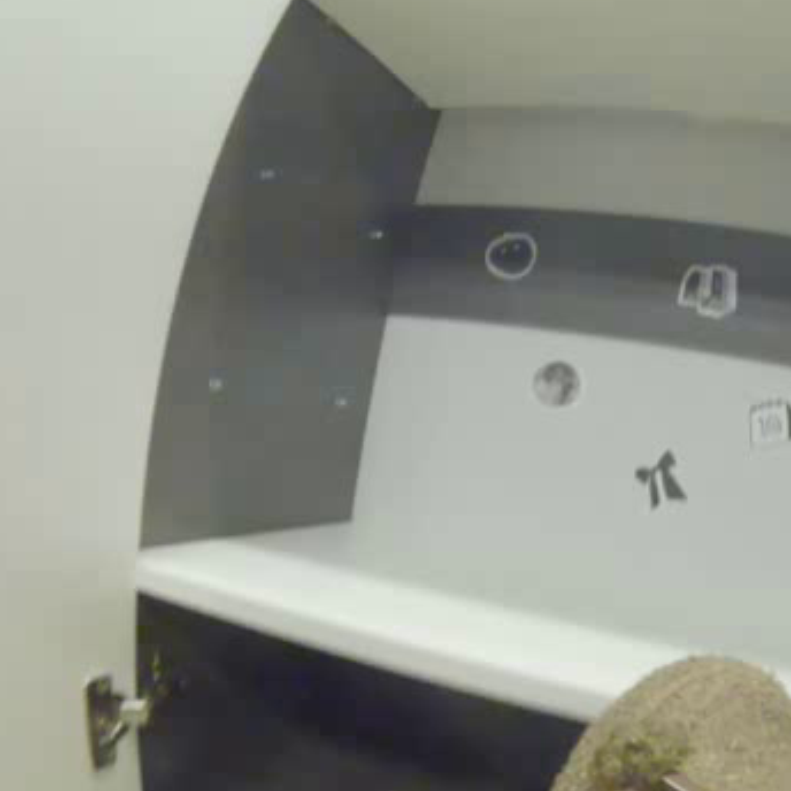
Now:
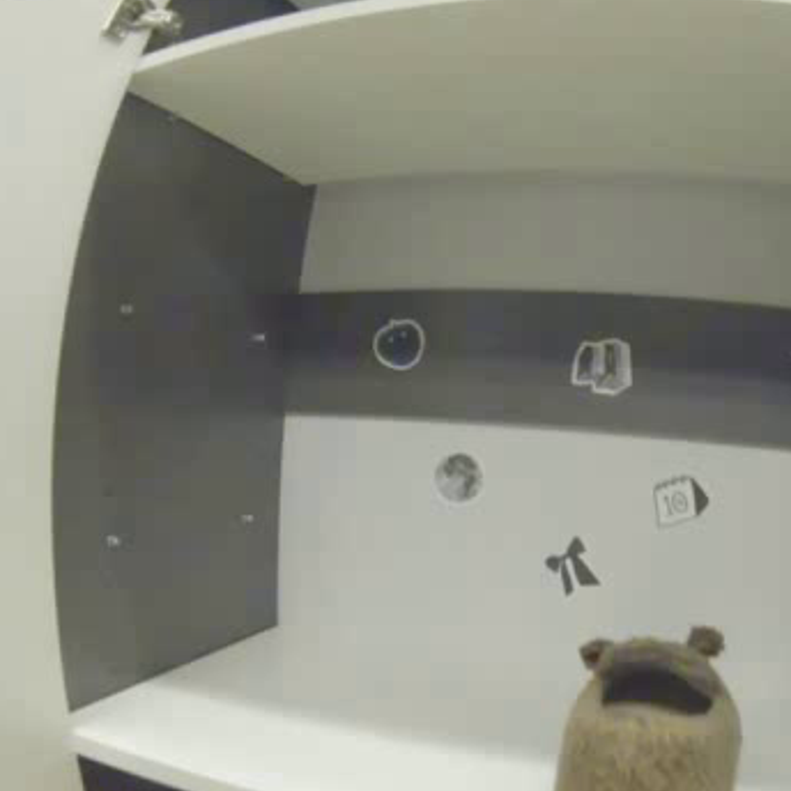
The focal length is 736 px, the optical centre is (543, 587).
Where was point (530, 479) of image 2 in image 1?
[627, 391]
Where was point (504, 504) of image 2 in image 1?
[599, 413]
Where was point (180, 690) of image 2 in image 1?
[254, 550]
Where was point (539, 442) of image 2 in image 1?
[639, 358]
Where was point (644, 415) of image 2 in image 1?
[745, 340]
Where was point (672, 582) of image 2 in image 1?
[760, 503]
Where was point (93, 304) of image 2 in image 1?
[236, 163]
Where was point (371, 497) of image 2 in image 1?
[467, 396]
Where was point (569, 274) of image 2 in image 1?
[682, 206]
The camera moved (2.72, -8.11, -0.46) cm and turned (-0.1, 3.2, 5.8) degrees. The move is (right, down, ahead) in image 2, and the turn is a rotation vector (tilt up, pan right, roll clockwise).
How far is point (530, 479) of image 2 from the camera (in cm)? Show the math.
Match in image 1: (627, 391)
Lens distortion: too large to triangulate
Depth ~ 54.7 cm
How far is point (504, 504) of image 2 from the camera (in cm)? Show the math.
Match in image 1: (599, 413)
Lens distortion: too large to triangulate
Depth ~ 55.6 cm
